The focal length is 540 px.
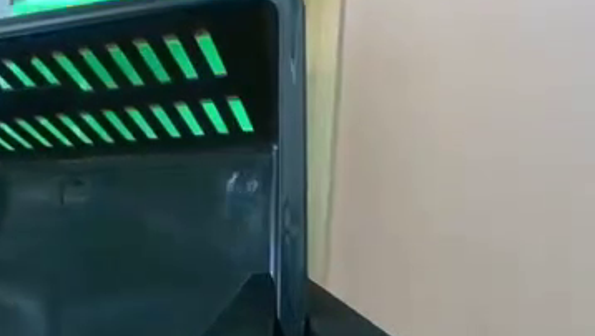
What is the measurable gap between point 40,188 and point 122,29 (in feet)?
0.275

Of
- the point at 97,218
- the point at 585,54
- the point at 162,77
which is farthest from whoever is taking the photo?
the point at 585,54

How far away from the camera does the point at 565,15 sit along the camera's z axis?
0.413 metres

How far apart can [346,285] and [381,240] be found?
0.045 metres

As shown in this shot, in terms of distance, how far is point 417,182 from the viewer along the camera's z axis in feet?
1.397

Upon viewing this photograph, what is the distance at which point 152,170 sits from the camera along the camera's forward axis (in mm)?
177

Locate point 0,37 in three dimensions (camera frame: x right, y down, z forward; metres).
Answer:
(-0.074, -0.033, 0.128)

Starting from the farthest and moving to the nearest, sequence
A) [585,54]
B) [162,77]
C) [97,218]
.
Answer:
[585,54]
[97,218]
[162,77]

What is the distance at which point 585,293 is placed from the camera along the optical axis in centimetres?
37.9

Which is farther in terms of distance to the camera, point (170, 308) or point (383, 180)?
point (383, 180)

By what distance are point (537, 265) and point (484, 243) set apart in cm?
3.7

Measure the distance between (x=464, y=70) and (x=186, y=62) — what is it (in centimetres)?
33.3

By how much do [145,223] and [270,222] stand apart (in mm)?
42

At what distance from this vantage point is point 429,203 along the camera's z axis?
16.55 inches

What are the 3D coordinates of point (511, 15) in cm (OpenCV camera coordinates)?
(15.5, -11.1, 42.5)

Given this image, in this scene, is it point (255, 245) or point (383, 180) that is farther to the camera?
point (383, 180)

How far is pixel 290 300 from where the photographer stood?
8.9 cm

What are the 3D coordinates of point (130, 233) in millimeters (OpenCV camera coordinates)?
(-55, 21, 170)

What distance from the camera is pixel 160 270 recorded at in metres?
0.164

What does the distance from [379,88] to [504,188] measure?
0.121 metres

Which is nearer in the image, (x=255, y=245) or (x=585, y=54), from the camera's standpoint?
(x=255, y=245)

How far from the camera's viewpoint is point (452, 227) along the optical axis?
41.2 cm

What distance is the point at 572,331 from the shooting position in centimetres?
37.7
